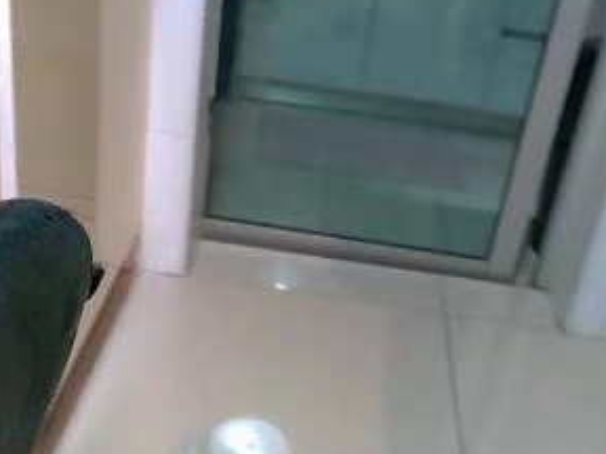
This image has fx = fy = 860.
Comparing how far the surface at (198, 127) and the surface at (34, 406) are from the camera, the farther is the surface at (198, 127).
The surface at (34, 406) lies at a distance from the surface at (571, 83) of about 4 feet.
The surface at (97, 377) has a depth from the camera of 4 feet.
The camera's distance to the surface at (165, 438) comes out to 4 feet.
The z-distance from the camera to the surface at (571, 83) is 4 feet.
